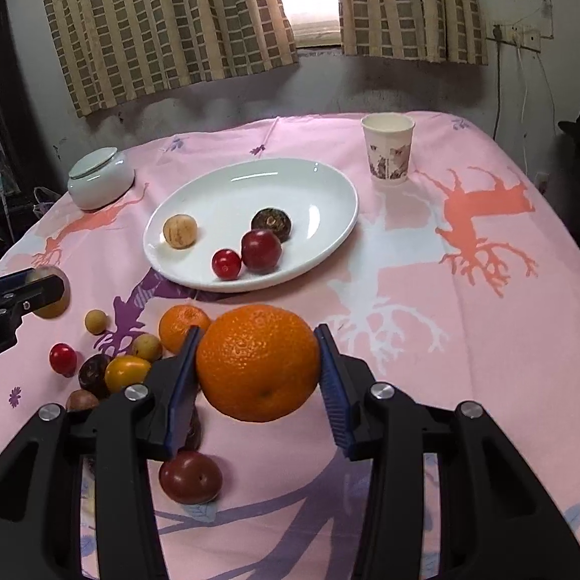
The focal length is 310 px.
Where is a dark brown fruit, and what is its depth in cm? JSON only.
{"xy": [274, 220], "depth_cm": 33.2}
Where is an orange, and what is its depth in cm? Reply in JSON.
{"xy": [258, 361], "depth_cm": 9.1}
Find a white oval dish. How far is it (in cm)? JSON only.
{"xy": [101, 177], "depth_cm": 49.5}
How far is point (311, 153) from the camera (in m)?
0.475
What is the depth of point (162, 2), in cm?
70.0
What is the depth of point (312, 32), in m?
0.820
